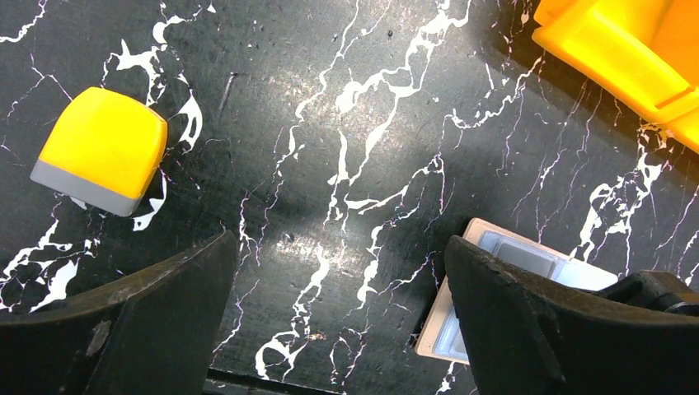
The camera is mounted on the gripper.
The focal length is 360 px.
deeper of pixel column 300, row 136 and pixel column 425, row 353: pixel column 425, row 353
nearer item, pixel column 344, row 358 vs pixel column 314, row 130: pixel column 314, row 130
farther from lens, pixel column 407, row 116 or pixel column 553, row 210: pixel column 553, row 210
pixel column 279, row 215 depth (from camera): 21.1 centimeters
